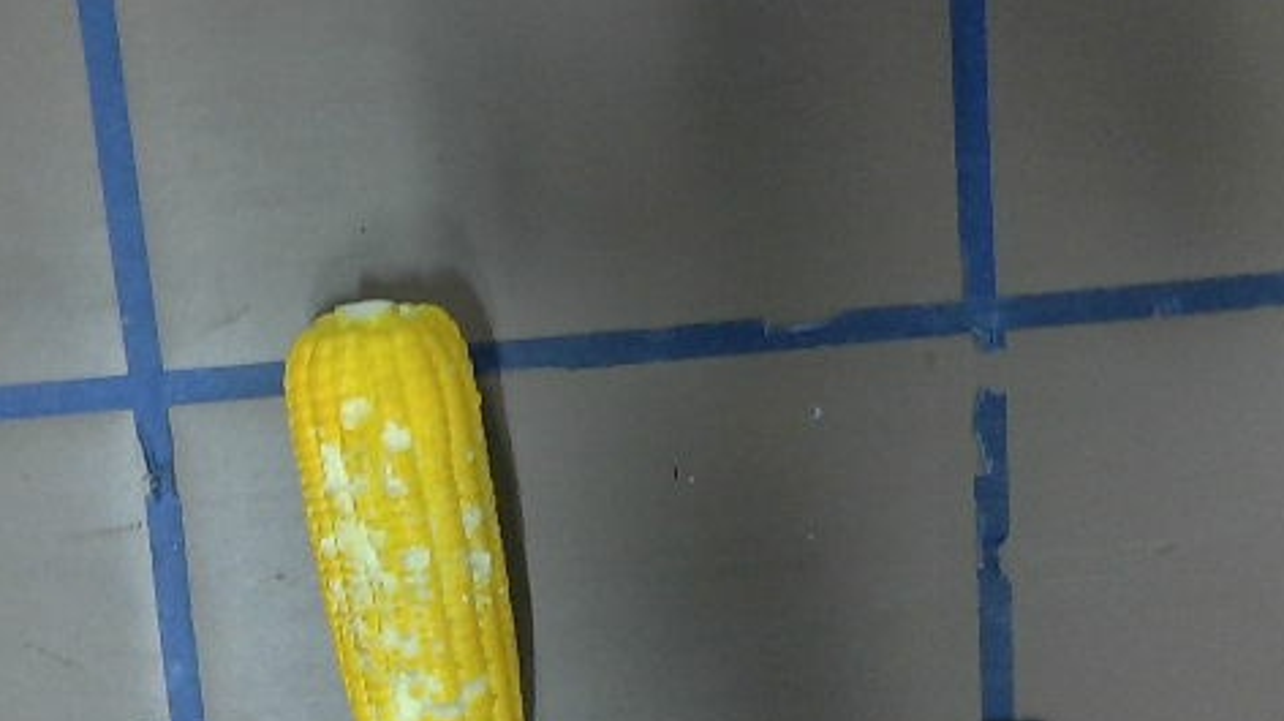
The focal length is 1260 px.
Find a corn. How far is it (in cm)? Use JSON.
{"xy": [382, 382], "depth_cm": 31.5}
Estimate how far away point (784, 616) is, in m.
0.374
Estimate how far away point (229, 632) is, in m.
0.372
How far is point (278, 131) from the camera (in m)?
0.352
